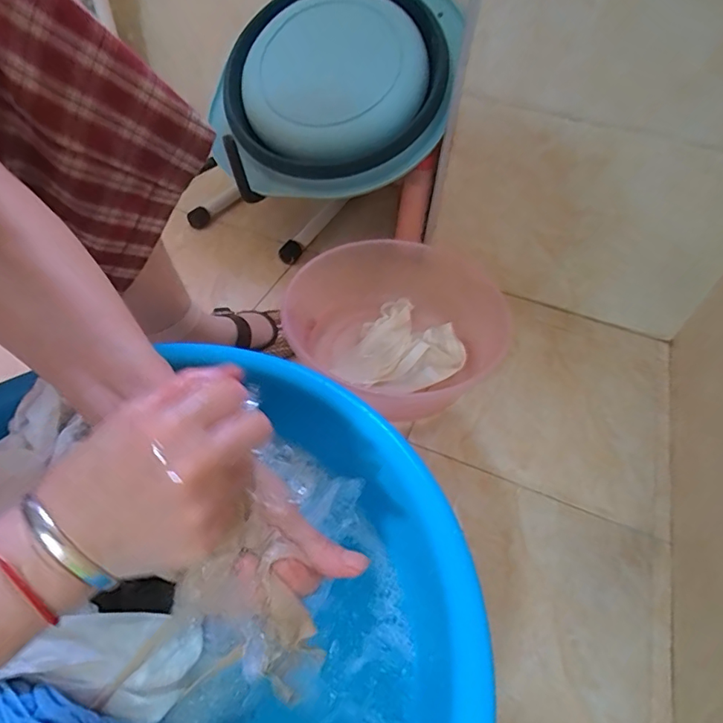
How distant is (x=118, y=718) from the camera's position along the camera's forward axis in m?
0.326

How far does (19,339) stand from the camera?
0.951ft

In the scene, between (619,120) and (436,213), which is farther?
(436,213)

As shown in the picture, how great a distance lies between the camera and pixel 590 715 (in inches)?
17.35

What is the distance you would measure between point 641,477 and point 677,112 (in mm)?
428

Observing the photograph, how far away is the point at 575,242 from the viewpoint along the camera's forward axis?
2.323 ft

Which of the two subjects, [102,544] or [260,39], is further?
[260,39]

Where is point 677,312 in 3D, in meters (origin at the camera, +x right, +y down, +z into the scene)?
(0.481, -0.075, 0.743)

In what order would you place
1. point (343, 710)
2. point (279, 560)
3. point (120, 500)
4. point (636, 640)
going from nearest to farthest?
1. point (120, 500)
2. point (279, 560)
3. point (343, 710)
4. point (636, 640)

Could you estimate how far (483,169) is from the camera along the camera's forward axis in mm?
690

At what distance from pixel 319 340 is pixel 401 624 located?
0.398 metres

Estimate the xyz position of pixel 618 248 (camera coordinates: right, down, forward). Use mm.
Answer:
(372, -163, 708)

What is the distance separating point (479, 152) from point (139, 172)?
466 millimetres

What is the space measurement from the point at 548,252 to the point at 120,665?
2.242 ft

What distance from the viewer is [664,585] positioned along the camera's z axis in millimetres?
526

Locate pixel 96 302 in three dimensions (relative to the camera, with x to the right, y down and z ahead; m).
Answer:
(-0.161, -0.036, 0.298)

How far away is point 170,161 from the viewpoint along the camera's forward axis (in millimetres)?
389

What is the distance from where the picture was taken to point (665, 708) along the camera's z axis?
0.449m

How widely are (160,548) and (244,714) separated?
228mm

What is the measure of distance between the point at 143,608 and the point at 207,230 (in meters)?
0.703

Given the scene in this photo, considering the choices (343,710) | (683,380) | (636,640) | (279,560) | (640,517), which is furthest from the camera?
(683,380)

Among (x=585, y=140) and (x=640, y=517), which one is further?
(x=585, y=140)

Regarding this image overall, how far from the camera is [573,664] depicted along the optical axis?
1.531ft
